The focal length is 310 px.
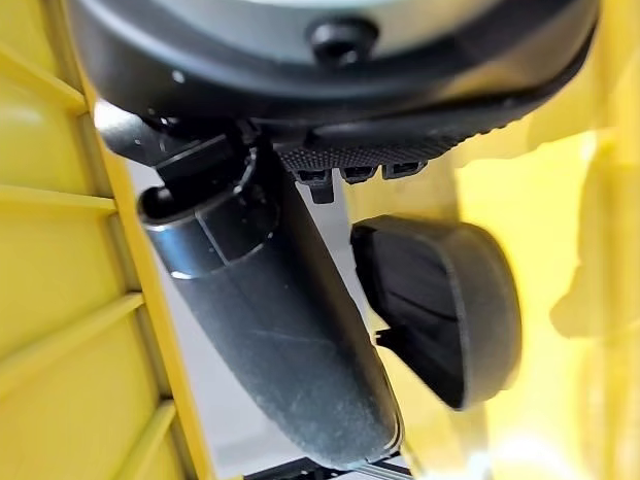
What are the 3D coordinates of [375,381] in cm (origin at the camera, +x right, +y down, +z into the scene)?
(1.4, 3.7, 8.0)

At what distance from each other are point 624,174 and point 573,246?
0.038m

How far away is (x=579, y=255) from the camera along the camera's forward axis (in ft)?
0.474

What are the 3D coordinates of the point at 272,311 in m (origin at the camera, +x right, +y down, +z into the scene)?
(-0.009, 0.014, 0.060)

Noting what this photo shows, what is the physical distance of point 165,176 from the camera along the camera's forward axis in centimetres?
5.6

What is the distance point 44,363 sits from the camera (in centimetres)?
29.3

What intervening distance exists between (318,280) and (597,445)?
0.190m

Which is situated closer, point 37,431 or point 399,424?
point 399,424

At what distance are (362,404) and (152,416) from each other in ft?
1.798

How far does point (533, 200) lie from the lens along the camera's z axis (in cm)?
16.3

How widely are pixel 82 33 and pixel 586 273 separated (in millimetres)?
189

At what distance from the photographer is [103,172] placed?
47.9 centimetres

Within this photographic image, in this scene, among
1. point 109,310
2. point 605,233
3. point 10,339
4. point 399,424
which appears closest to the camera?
point 399,424

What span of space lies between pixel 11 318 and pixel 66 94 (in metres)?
0.311

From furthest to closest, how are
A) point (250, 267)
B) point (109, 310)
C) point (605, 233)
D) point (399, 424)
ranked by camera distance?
point (109, 310), point (605, 233), point (399, 424), point (250, 267)

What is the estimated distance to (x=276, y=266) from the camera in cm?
5.7

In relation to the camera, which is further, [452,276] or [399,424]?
[452,276]

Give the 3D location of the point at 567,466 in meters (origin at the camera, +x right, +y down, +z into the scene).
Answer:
(0.142, 0.130, 0.171)

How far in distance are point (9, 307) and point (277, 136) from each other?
0.353 meters

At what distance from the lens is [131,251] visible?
0.496m

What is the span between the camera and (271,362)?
65 millimetres

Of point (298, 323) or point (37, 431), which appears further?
point (37, 431)

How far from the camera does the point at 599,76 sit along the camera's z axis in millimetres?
122
